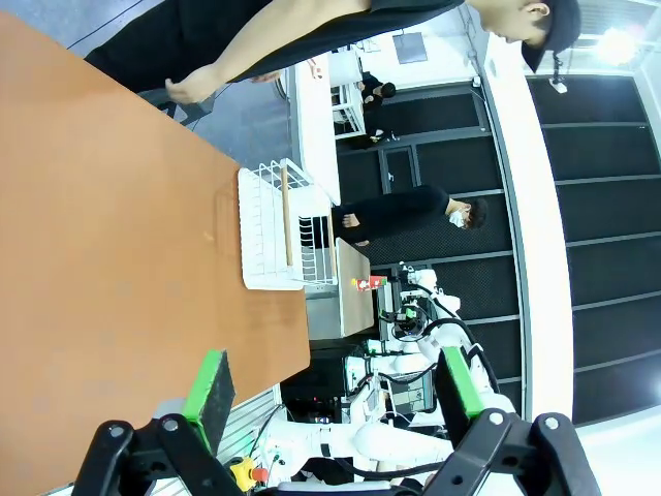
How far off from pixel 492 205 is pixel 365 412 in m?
3.662

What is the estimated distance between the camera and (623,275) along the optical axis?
3.930m

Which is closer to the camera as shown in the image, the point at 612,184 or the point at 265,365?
the point at 265,365

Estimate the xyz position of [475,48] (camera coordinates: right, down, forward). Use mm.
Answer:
(2276, -3195, 4918)

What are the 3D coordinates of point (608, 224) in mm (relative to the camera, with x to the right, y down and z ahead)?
(3752, -392, 4042)

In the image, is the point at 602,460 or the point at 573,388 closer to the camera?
the point at 602,460

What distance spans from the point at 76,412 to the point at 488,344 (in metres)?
5.076

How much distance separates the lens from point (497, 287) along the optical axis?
15.554 feet

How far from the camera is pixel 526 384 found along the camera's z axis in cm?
438.9

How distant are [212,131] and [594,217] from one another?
15.370 feet

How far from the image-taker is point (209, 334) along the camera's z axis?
728mm

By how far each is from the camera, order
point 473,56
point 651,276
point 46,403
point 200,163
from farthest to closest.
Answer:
point 473,56 → point 651,276 → point 200,163 → point 46,403

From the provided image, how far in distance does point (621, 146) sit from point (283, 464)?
5.682 meters

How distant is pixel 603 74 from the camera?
13.672 ft

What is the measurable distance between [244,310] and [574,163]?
5077 mm

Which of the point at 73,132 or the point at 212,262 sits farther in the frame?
the point at 212,262

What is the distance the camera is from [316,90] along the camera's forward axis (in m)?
1.714

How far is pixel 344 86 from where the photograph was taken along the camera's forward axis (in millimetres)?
3412

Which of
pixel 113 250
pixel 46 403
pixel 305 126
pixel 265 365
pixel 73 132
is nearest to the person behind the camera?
pixel 46 403

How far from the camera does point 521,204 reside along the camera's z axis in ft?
14.747

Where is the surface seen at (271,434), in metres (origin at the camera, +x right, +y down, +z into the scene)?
(-0.178, 0.555, 1.056)

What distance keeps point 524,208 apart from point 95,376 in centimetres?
503.8

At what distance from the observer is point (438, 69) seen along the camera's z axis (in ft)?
16.766
